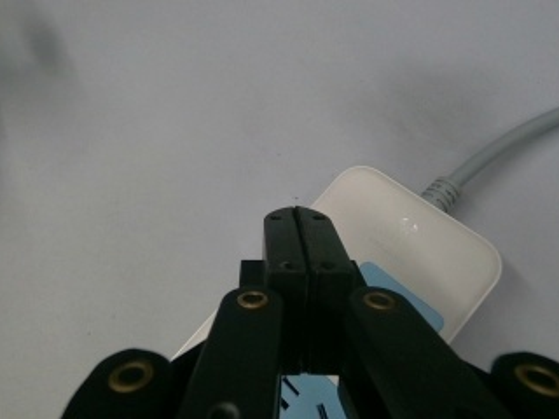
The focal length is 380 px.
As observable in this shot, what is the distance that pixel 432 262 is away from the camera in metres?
0.14

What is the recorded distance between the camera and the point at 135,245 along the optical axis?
201 millimetres

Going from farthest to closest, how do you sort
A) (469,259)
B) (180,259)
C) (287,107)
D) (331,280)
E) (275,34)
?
(275,34) → (287,107) → (180,259) → (469,259) → (331,280)

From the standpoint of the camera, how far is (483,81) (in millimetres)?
199

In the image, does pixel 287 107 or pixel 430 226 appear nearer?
pixel 430 226

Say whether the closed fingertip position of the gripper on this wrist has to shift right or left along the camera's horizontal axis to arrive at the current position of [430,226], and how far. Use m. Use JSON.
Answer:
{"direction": "right", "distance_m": 0.055}

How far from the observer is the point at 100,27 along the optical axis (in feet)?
0.93

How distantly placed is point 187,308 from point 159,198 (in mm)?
65

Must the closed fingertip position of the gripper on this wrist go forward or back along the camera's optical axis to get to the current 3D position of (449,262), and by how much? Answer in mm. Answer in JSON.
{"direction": "forward", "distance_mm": 28}

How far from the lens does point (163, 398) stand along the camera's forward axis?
51 millimetres

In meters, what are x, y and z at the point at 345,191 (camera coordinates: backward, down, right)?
(-0.159, -0.008, 0.027)

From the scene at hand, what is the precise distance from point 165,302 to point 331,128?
4.92 inches

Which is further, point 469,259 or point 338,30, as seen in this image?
point 338,30

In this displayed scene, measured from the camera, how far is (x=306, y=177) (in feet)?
0.65

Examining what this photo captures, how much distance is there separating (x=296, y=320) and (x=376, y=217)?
0.09 m

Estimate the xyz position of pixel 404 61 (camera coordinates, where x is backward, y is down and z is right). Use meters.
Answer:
(-0.213, -0.081, 0.068)

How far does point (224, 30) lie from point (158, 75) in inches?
2.13

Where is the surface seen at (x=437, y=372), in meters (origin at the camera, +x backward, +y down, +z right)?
(-0.053, 0.022, 0.022)

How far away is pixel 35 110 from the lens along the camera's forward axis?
262 millimetres

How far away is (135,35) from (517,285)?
28.0 cm

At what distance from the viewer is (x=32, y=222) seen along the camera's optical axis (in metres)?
0.22

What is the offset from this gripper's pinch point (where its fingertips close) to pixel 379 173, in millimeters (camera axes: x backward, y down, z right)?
(-47, -21, 40)

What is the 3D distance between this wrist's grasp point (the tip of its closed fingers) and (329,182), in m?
0.09

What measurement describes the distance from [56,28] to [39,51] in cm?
2.4

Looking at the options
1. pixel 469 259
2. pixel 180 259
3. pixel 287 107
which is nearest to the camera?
pixel 469 259

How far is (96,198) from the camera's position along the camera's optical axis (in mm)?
219

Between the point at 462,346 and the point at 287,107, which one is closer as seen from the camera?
the point at 462,346
